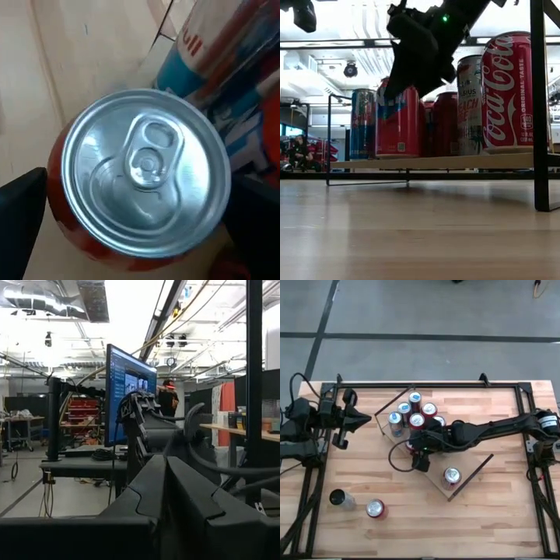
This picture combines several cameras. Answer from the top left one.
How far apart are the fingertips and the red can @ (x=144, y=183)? 1.2in
